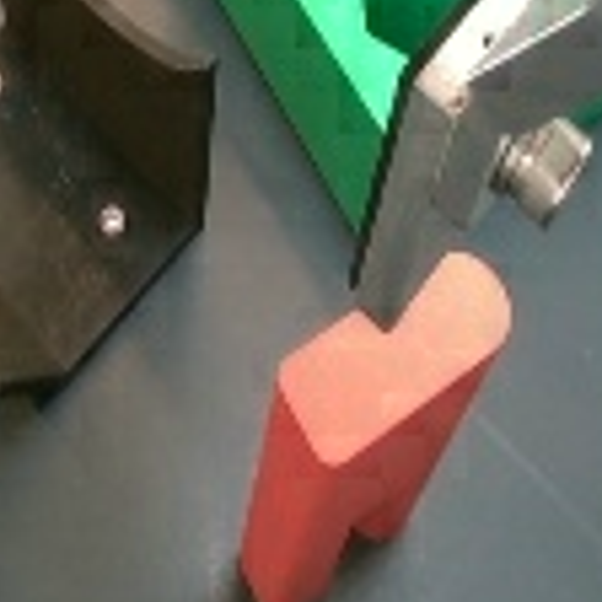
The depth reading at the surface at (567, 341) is 0.349 meters.
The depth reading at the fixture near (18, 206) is 0.323 meters.
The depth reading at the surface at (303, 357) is 0.212 meters.
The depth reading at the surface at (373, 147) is 0.319 meters.
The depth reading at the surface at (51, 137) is 0.339 meters.
